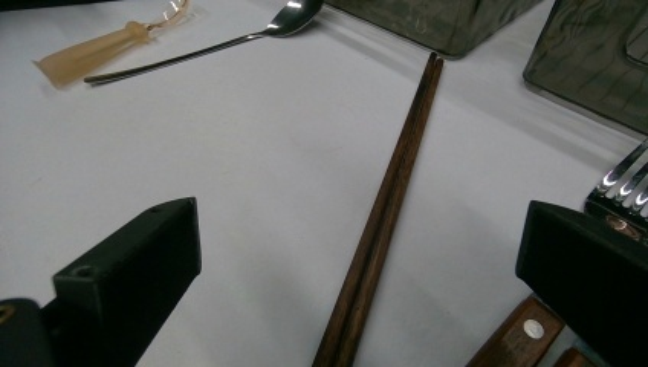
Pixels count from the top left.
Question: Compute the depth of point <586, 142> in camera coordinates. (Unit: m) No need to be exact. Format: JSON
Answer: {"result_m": 0.16}

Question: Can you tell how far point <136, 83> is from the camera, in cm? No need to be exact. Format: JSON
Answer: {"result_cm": 23}

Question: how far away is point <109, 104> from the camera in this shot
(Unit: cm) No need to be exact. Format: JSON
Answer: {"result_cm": 22}

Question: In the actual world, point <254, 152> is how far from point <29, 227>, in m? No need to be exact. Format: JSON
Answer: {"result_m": 0.12}

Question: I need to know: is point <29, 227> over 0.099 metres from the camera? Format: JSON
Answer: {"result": true}

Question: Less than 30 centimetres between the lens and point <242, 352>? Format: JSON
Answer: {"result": true}

